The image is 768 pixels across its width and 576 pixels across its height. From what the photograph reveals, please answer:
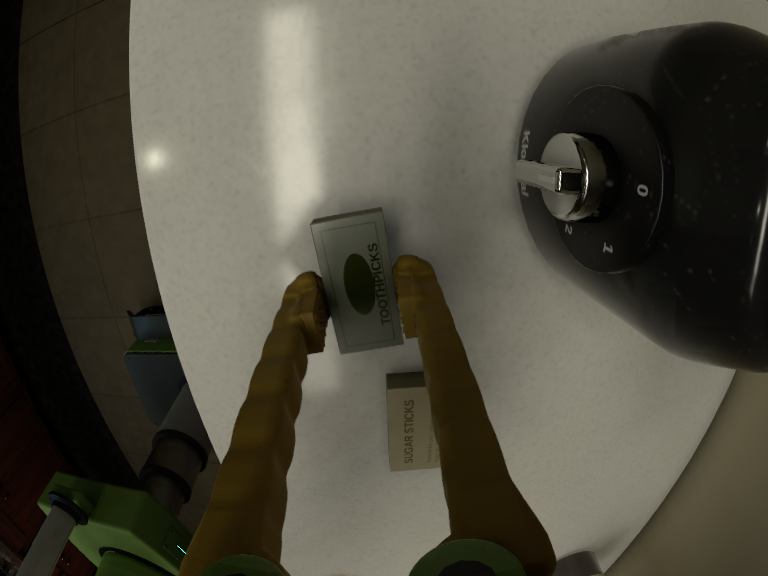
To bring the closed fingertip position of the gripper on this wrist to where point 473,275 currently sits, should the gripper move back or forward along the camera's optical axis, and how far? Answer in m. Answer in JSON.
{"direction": "forward", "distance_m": 0.051}

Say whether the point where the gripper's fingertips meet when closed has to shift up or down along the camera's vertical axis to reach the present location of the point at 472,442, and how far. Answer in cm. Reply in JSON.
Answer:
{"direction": "down", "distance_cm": 3.0}

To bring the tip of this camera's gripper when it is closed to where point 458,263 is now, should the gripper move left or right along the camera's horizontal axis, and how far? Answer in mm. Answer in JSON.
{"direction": "right", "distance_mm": 56}

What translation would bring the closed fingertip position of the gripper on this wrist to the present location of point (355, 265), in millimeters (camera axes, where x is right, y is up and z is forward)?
(-2, 11, -10)

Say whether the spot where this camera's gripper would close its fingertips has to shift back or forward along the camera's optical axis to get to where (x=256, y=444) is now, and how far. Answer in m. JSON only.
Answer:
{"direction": "back", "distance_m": 0.095}

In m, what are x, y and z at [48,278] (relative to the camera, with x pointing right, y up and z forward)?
(-1.414, 0.040, 1.116)

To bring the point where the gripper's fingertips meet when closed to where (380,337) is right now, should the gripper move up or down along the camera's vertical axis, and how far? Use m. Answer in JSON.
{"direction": "down", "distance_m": 0.023}

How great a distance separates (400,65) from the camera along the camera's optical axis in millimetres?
175

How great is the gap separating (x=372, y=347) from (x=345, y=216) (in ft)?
0.212

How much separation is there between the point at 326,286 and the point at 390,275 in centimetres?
2.9

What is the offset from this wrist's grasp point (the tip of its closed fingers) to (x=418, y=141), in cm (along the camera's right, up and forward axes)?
(3.0, 8.1, 1.9)

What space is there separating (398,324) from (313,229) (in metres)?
0.059

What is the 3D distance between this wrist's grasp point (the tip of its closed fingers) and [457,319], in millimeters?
87

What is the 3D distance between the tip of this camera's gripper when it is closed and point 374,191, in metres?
0.062

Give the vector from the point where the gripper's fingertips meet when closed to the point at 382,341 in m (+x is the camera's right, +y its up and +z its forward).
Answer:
(0.010, -0.025, 0.005)

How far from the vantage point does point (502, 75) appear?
0.584 ft

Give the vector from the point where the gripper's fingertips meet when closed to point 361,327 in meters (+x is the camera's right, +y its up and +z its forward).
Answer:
(0.000, -0.018, 0.001)

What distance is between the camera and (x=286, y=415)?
0.304ft

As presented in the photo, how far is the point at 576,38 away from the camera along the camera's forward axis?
16.8cm

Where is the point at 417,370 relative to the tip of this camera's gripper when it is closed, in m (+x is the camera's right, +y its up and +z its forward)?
(0.034, -0.055, 0.076)
